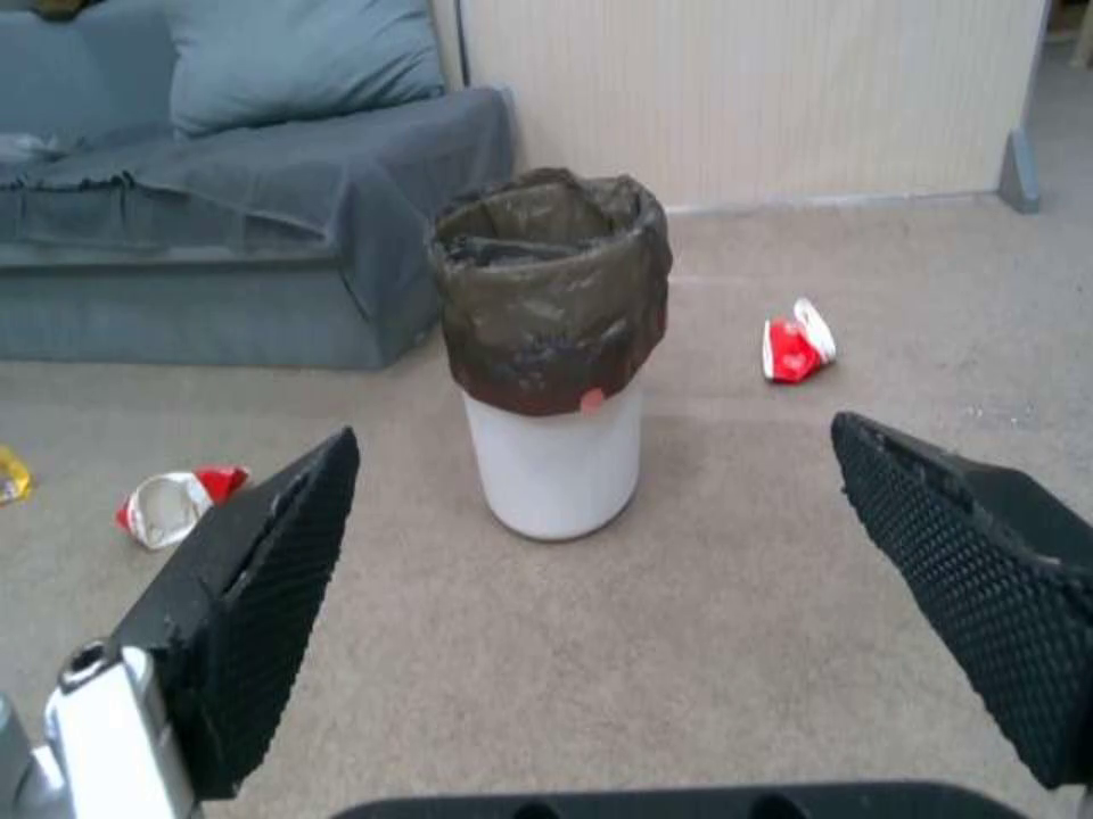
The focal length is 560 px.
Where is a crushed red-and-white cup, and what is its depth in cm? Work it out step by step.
Position in the image: (798, 345)
Edge pixels: (763, 365), (825, 324)
Span in the image = sqrt((825 - 763)^2 + (365 - 324)^2) = 74 px
Real span: about 11.7 cm
Depth = focal length * real span / span in the image = 560 * 11.7 / 74 = 88.5 cm
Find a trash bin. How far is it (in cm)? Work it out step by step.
Position in the image: (559, 394)
Edge pixels: (451, 371), (662, 336)
Span in the image = sqrt((662 - 451)^2 + (371 - 336)^2) = 214 px
Real span: about 23.7 cm
Depth = focal length * real span / span in the image = 560 * 23.7 / 214 = 62.0 cm
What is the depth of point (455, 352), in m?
0.608
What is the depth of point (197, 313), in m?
1.228
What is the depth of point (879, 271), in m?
1.164
